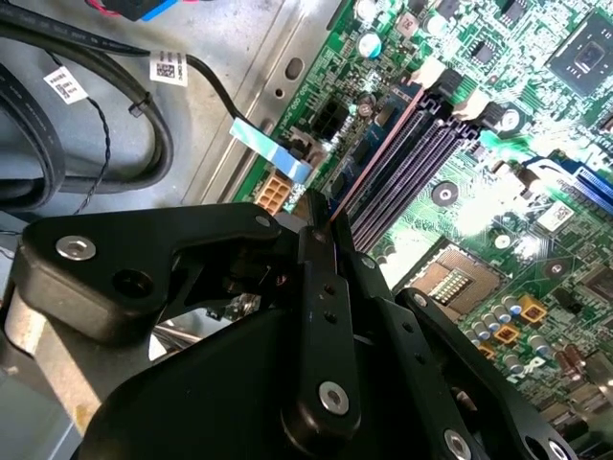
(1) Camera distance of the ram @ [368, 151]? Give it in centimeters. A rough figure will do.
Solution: 16 centimeters.
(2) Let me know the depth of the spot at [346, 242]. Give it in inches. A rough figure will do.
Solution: 5 inches, roughly.
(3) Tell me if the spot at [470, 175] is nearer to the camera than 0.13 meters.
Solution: no
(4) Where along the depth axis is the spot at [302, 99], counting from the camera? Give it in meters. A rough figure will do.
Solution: I'd estimate 0.15 meters.
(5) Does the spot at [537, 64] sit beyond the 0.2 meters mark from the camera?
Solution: no
